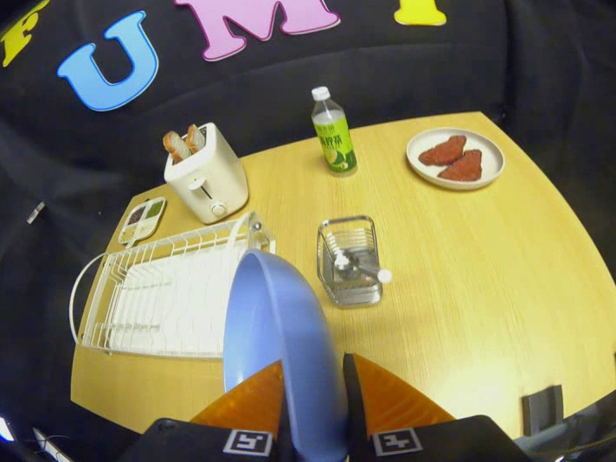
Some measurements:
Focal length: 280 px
Estimate the camera's range to the spot at column 387, row 102. [centimetres]
About 70.7 cm.
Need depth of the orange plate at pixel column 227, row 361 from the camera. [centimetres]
No orange plate in view.
please estimate depth for the spot at column 381, row 375
[centimetres]
About 10.7 cm.
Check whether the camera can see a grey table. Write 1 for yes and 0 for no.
0
